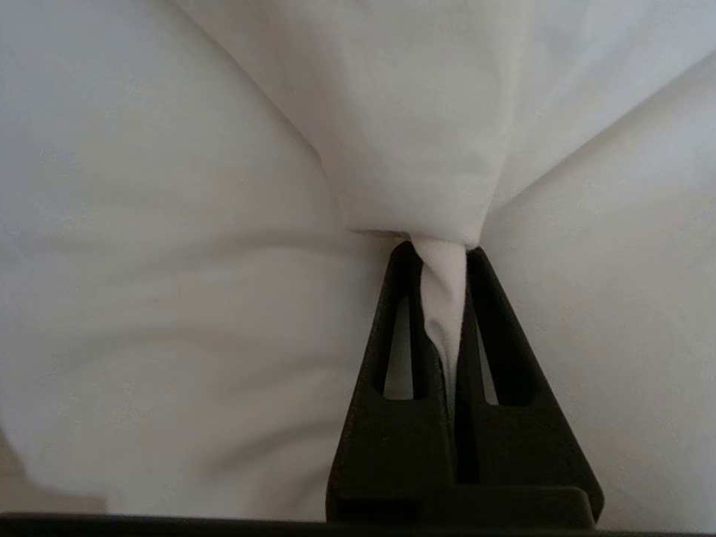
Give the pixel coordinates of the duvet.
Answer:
(139, 262)

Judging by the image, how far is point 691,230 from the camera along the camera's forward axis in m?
0.145

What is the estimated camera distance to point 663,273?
0.143 m

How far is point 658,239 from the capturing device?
0.471 feet

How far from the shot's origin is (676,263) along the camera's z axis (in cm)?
14.4
